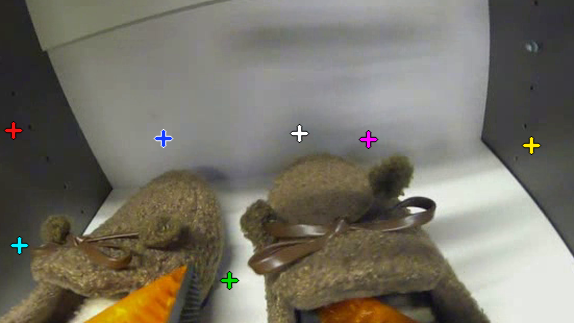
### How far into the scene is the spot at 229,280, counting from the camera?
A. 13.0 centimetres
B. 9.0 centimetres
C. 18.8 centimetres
C

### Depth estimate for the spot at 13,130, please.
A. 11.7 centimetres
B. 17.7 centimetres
B

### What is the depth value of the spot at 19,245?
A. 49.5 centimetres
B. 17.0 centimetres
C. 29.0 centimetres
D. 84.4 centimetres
B

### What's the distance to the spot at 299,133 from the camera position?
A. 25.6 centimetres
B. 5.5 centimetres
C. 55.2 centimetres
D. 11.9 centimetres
A

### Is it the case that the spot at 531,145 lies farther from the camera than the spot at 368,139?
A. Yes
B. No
B

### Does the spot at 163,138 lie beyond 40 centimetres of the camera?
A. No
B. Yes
A

